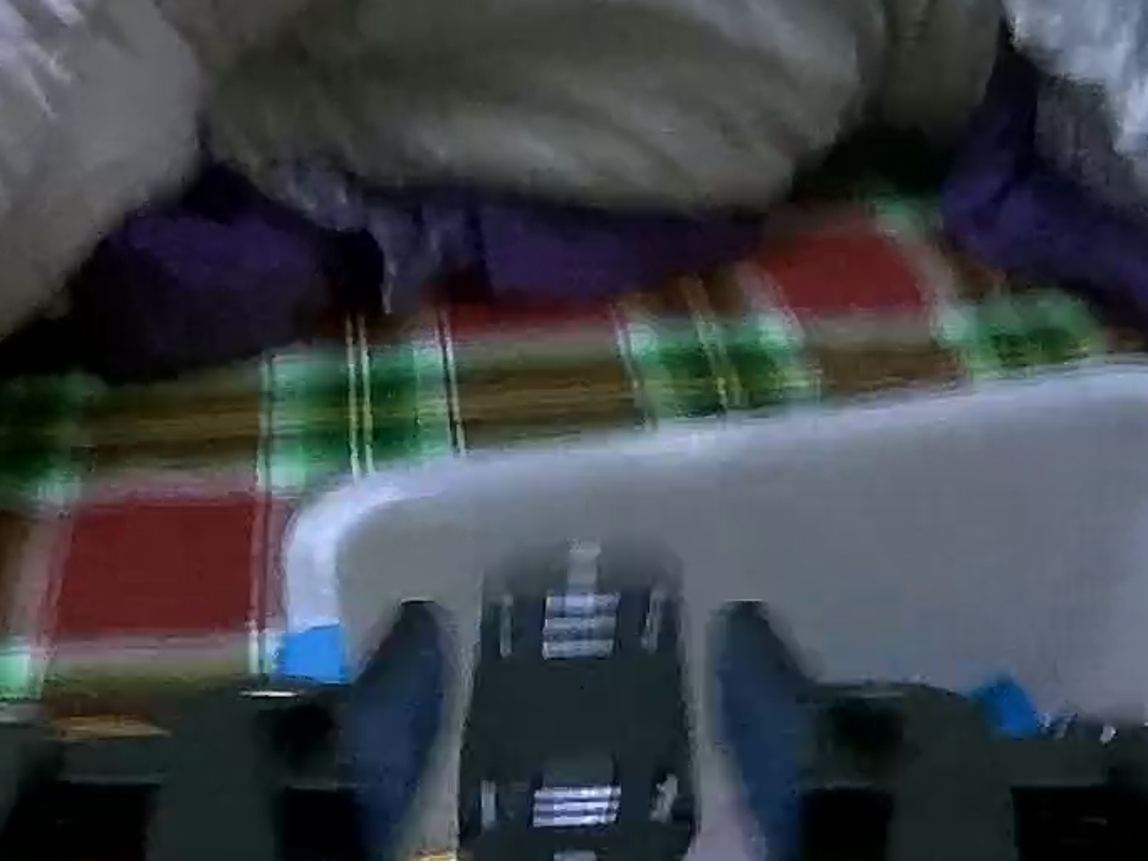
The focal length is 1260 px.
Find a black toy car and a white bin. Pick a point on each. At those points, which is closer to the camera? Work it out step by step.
Black toy car: at (576, 735), depth ≈ 12.6 cm
White bin: at (917, 479), depth ≈ 34.5 cm
Depths: 12.6 < 34.5
Closer: black toy car
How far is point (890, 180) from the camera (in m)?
0.724
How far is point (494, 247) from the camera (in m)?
0.594
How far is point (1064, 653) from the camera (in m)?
0.398
